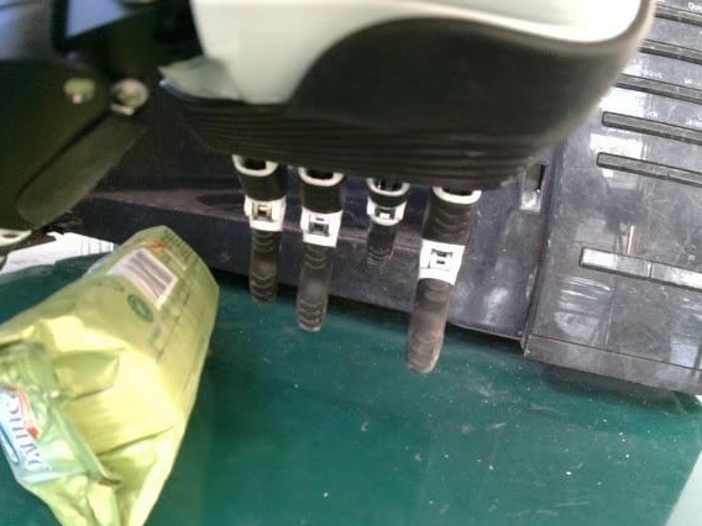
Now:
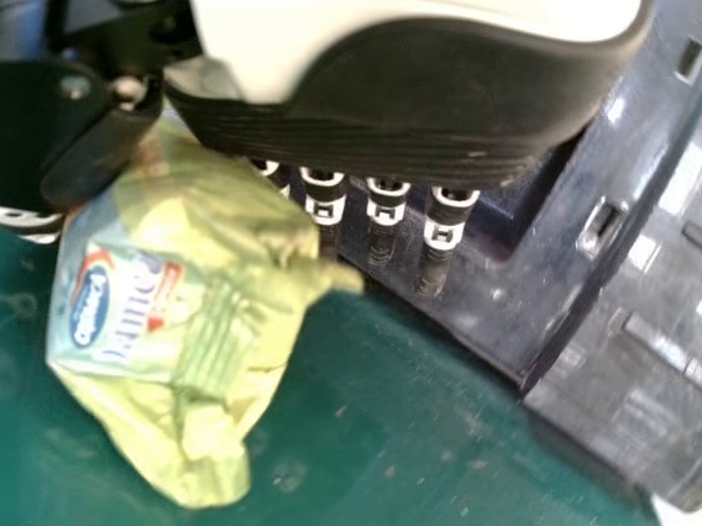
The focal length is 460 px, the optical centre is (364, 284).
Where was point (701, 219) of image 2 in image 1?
[610, 143]
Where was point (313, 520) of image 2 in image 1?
[363, 511]
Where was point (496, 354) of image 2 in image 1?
[492, 327]
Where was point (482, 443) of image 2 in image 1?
[499, 406]
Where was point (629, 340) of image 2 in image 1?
[590, 271]
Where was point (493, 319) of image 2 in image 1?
[477, 299]
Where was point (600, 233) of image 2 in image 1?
[538, 190]
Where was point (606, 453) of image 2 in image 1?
[616, 373]
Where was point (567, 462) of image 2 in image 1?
[586, 393]
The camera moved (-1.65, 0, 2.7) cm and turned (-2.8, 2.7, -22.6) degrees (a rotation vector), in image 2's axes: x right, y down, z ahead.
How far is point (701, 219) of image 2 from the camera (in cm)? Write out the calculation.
Same point in image 1: (610, 143)
Lens distortion: too large to triangulate
Depth by eye ≈ 14.3 cm
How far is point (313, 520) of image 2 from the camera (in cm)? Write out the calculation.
Same point in image 1: (363, 511)
Lens distortion: too large to triangulate
Depth by eye ≈ 8.6 cm
